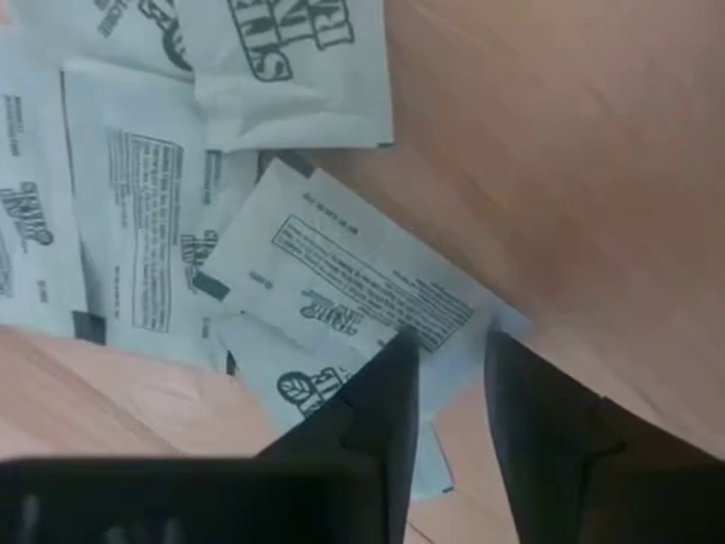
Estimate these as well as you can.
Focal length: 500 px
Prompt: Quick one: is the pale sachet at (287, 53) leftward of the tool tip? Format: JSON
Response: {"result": true}

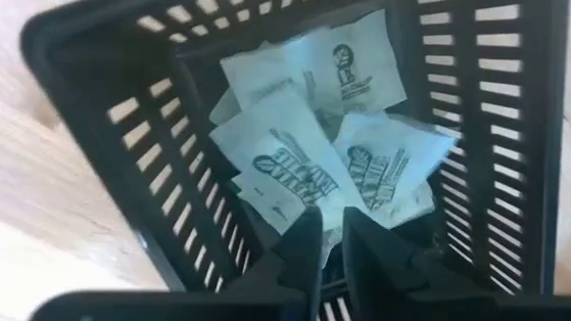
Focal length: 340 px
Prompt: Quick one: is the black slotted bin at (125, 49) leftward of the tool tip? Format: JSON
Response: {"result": true}

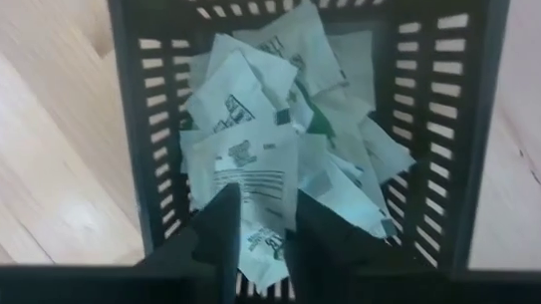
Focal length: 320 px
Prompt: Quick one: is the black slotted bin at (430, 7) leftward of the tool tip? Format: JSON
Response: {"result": false}

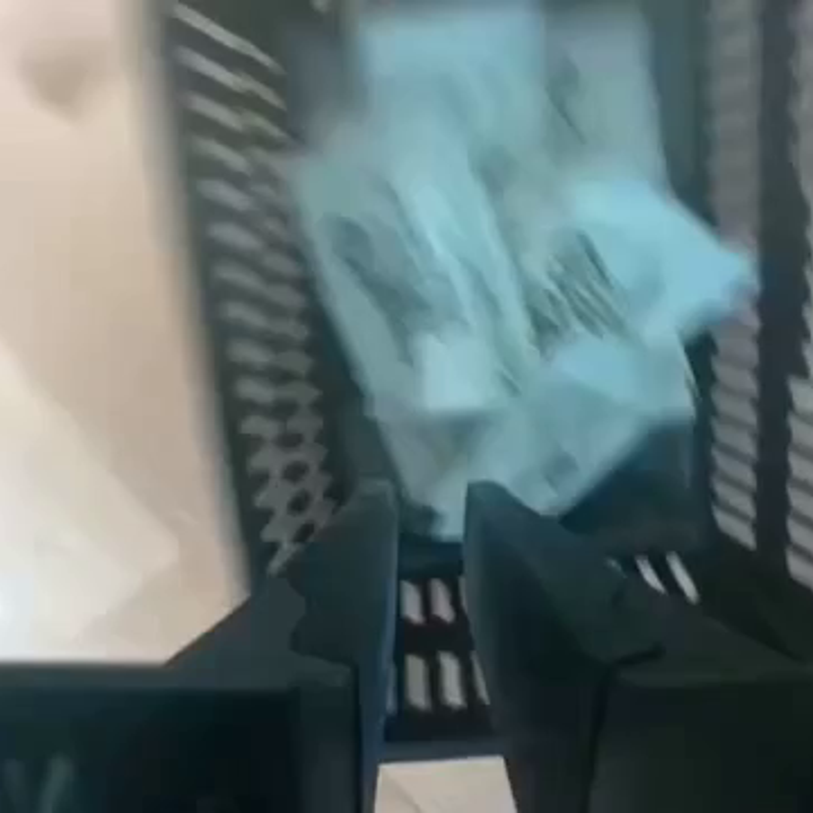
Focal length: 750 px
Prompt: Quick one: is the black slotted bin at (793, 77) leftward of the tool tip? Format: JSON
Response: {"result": false}

